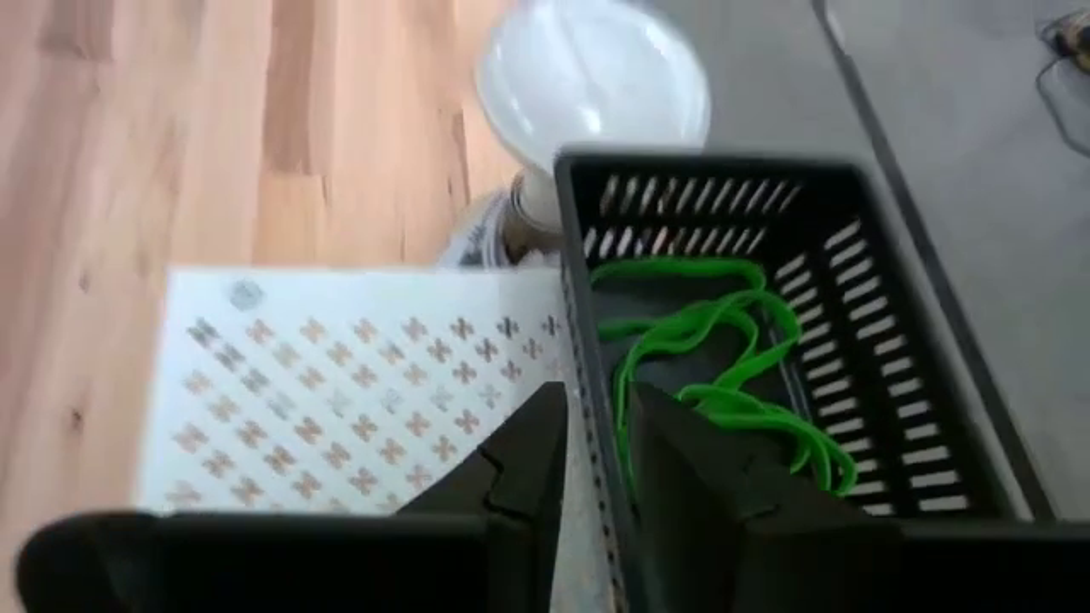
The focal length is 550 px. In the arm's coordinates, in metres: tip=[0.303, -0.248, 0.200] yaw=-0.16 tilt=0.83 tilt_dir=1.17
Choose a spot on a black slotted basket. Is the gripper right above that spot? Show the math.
Black slotted basket: pixel (785, 213)
Spot straight below the gripper: (465, 506)
Gap right in the picture ≈ 0.085 m
Gap up in the picture ≈ 0.084 m
Picture right, in the arm's axes = (cos(yaw), sin(yaw)) = (cos(-0.16), sin(-0.16)) = (0.987, -0.159)
Picture up, in the arm's axes = (-sin(yaw), cos(yaw)) = (0.159, 0.987)
Move = gap right × picture right + gap up × picture up = 0.085 × (0.987, -0.159) + 0.084 × (0.159, 0.987) = (0.097, 0.069) m
New position = tip + move = (0.303, -0.248) + (0.097, 0.069) = (0.400, -0.179) m
Length of the move = √(0.097² + 0.069²) = 0.119 m
Lined up (within 0.02 m)? 0.119 ≥ 0.02, so no
